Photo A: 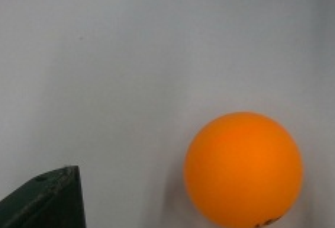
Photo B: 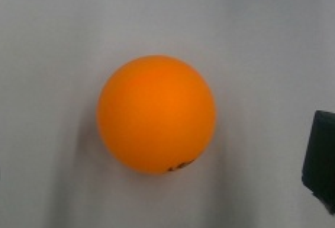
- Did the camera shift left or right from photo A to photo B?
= right
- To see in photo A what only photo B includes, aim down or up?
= down
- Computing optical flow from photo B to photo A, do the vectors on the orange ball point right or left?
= right
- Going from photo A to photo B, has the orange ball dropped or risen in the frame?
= risen
